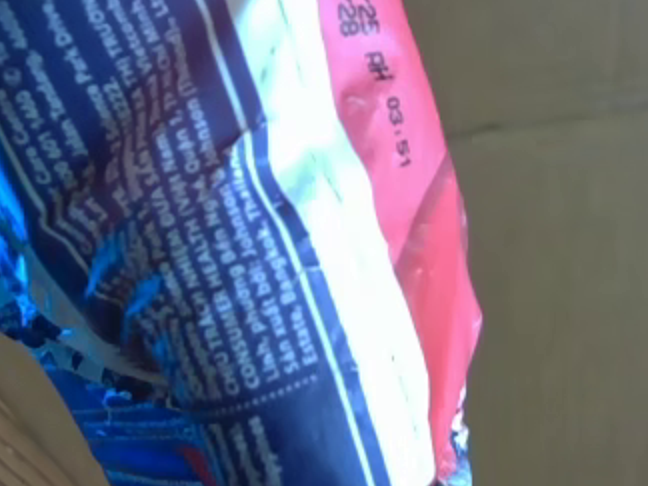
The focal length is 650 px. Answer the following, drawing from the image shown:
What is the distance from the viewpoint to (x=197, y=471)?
86mm

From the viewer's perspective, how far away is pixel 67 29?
0.06 m

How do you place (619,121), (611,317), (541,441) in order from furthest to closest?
(541,441) > (611,317) > (619,121)

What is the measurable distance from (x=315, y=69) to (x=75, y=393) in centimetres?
5.4

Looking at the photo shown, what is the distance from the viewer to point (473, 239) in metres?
0.28

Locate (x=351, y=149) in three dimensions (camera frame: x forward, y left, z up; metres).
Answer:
(0.069, -0.003, 0.010)

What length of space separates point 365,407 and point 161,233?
0.03 meters

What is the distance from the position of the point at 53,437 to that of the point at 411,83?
0.34m

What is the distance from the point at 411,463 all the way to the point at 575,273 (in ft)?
0.82

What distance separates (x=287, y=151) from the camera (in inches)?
2.43

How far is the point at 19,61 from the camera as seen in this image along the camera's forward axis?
0.06 meters

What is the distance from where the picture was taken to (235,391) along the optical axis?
0.06 metres

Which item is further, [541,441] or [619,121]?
[541,441]

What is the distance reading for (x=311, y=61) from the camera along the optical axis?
65 millimetres

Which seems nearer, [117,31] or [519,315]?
[117,31]

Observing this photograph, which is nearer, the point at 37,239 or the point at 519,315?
the point at 37,239

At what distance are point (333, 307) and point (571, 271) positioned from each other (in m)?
0.26

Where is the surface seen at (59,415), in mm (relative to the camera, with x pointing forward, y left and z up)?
(360, 145, -94)

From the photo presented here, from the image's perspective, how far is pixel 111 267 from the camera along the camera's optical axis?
0.06 m

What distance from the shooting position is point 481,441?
0.38 meters

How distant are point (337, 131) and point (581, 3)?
18.6 cm

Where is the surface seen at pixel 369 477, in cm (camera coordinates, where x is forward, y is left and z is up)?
(6.2, -0.4, -2.2)

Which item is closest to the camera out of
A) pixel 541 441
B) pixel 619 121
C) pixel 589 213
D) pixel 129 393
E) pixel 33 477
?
pixel 129 393
